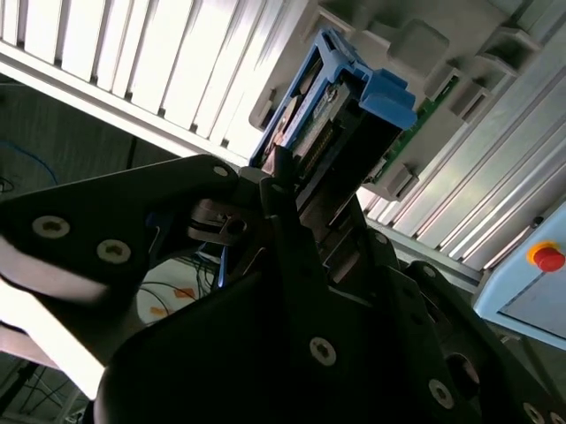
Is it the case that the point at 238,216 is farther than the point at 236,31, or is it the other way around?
the point at 236,31

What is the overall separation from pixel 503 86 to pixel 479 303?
0.280m

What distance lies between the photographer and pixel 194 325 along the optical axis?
6.7 centimetres

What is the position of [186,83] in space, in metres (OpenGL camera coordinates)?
(-0.105, 0.139, -0.382)

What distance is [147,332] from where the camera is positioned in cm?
6.3

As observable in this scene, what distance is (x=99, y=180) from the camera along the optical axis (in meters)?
0.085

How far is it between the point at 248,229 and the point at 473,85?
33.8 cm

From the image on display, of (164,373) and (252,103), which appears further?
(252,103)

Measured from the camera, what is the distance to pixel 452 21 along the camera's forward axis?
1.075 ft

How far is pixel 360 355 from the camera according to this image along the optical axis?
0.075 metres

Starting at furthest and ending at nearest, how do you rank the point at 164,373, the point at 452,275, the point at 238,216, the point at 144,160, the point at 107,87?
the point at 144,160 → the point at 452,275 → the point at 107,87 → the point at 238,216 → the point at 164,373

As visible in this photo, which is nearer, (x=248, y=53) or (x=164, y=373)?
(x=164, y=373)

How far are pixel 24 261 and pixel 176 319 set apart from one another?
0.096 ft

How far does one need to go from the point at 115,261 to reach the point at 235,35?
341 millimetres

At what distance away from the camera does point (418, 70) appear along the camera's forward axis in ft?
0.739

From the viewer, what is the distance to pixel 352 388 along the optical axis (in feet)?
0.220

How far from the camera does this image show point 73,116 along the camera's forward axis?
4.173 feet

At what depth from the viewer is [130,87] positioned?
0.391 metres

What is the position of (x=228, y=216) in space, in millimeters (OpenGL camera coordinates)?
(-17, -2, -109)

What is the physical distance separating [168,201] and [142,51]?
0.342m

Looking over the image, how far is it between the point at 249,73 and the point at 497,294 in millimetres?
418

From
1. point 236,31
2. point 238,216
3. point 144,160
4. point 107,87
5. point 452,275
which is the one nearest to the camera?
point 238,216

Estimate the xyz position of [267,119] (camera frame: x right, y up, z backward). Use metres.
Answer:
(-0.016, 0.099, -0.384)
